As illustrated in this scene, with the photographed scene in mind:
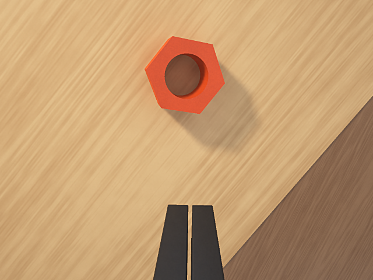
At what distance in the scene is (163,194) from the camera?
0.667 ft

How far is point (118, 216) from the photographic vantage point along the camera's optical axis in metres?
0.201

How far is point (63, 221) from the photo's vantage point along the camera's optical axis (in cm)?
19.5

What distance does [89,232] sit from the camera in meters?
0.200

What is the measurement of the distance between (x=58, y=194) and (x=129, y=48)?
0.099 m

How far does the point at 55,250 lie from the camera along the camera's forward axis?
19.9cm

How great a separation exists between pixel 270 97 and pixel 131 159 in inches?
3.88

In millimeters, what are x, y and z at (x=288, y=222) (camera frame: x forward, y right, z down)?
(228, 76, 61)

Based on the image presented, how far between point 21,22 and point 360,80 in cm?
21.4

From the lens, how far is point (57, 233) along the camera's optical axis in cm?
19.6

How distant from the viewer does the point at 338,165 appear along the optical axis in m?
0.224

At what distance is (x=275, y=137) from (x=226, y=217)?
6.5cm

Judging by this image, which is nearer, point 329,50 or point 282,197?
point 329,50

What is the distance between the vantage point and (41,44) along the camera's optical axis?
0.556 feet

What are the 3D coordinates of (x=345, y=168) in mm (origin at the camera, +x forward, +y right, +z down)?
(226, 116, 21)
